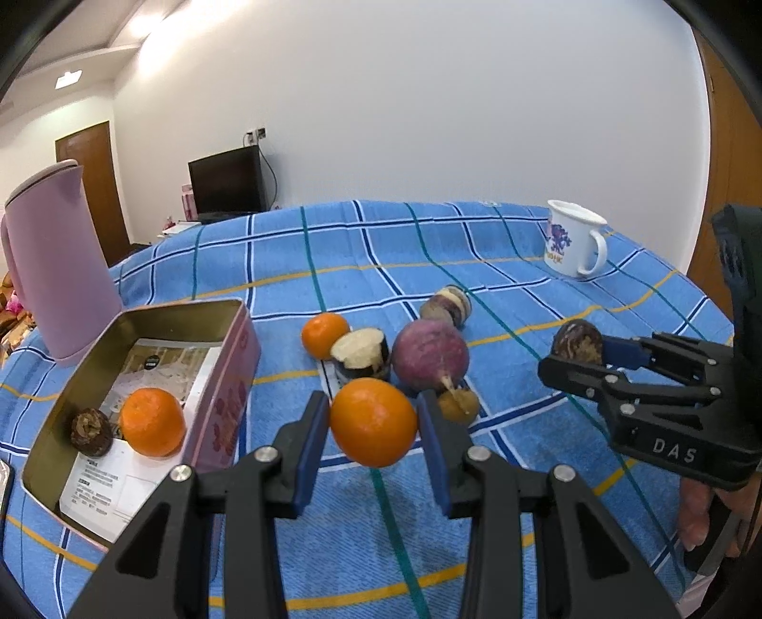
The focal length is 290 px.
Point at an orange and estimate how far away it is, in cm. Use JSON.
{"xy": [374, 422], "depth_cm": 10.7}
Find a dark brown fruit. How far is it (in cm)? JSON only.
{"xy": [577, 340], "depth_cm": 13.6}
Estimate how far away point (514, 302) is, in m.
0.29
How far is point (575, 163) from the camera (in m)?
0.90
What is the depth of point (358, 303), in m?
0.29
